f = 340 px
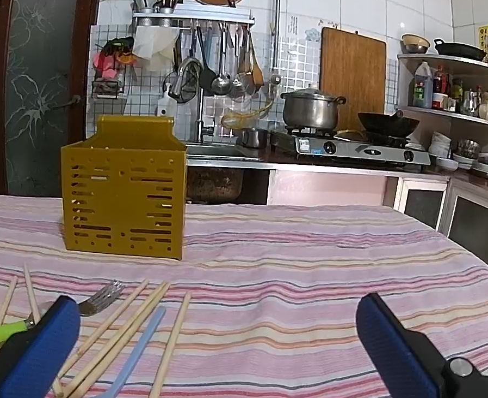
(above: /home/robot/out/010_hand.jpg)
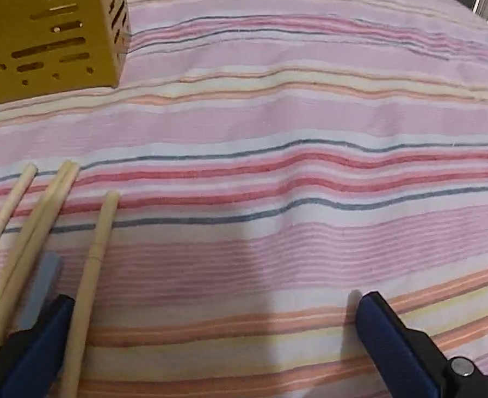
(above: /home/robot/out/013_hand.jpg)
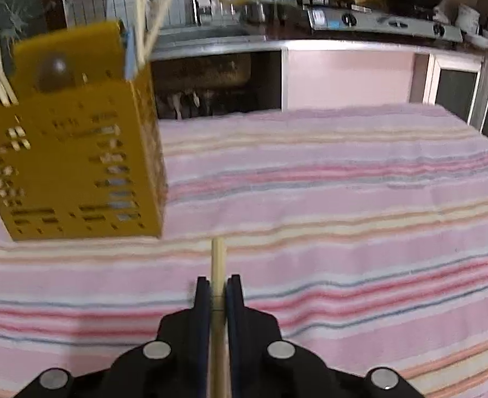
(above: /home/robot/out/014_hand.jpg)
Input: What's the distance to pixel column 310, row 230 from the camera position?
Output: 258 mm
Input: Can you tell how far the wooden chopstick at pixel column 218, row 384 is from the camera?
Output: 103 mm
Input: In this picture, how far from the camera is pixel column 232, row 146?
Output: 359 mm
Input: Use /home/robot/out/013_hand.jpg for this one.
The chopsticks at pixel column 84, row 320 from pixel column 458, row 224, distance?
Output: 152 mm
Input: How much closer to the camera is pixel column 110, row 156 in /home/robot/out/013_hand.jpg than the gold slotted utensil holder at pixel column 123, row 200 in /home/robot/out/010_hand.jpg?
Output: 229 mm
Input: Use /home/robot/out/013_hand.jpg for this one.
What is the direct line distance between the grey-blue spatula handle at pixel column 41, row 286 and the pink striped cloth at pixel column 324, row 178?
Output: 119 mm
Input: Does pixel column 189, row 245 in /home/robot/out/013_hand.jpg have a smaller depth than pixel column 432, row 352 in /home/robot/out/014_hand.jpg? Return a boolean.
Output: true
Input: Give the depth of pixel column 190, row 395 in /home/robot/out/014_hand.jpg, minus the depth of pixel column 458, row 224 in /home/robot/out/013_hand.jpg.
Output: -63 mm
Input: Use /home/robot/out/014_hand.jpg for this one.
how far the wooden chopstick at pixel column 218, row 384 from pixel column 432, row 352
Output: 143 mm
